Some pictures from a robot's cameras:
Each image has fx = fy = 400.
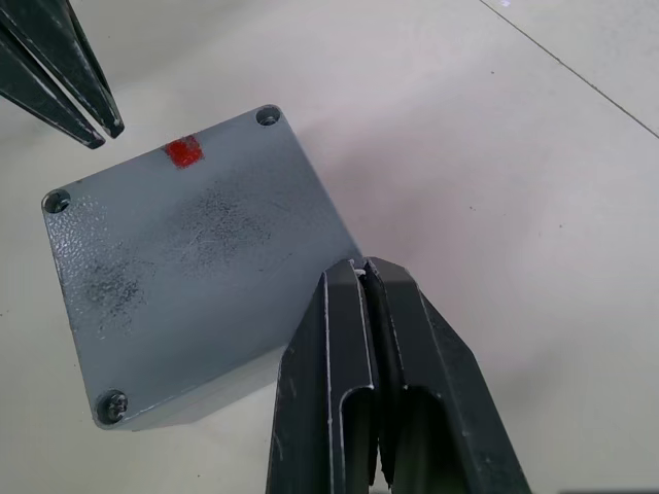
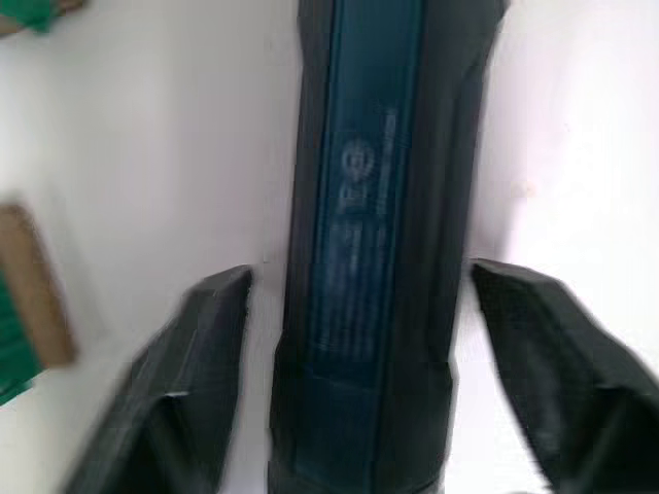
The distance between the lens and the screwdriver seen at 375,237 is 7.4 centimeters.
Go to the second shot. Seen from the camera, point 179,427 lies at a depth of 6.2 centimeters.
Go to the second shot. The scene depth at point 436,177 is 7.3 centimeters.
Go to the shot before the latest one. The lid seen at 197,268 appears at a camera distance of 10.7 centimeters.
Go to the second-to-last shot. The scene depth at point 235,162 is 12.0 centimeters.
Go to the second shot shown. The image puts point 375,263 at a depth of 7.4 centimeters.
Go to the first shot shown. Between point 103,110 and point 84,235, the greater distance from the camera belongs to point 84,235.
